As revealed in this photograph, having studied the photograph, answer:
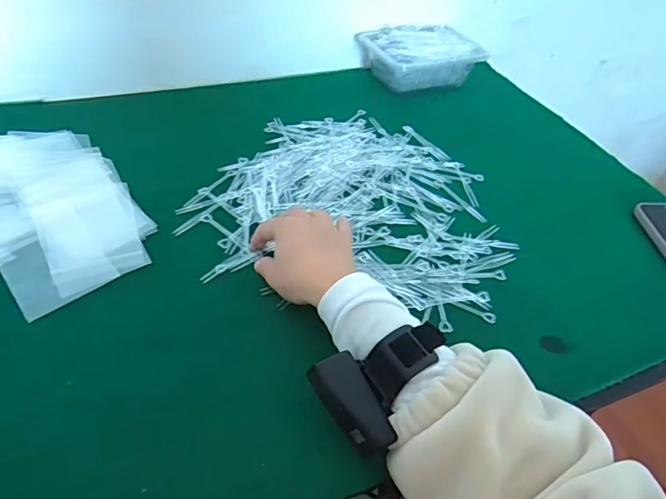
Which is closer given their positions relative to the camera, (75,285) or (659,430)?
(75,285)

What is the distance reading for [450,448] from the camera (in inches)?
12.24

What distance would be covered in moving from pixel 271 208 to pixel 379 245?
0.12 metres

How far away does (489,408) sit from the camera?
12.26 inches

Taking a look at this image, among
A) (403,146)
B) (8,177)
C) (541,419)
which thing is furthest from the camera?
(403,146)

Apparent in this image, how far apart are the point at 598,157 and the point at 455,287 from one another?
319 millimetres

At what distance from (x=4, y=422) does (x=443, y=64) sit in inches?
26.58

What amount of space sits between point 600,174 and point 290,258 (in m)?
0.44

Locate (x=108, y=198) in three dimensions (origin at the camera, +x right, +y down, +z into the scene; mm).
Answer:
(-236, -53, 513)

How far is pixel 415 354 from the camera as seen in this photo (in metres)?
0.35

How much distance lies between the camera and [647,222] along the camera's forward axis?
56.1 centimetres

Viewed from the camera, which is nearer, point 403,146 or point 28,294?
point 28,294

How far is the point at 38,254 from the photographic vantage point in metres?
0.46

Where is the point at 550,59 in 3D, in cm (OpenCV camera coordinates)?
(51.7, -45.1, 116.3)

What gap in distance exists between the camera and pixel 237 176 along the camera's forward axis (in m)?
0.57

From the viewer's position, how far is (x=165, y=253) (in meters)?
0.48

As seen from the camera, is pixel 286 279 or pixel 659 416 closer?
pixel 286 279

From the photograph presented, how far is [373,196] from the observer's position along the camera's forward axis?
56.6 centimetres

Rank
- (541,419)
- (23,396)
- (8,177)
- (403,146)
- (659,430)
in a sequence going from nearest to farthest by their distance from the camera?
(541,419) < (23,396) < (8,177) < (403,146) < (659,430)

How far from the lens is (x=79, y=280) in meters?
0.44

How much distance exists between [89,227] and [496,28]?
109.1 centimetres

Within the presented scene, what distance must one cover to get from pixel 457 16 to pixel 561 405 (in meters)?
1.15

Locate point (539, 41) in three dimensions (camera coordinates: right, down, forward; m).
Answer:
(0.483, -0.484, 1.141)
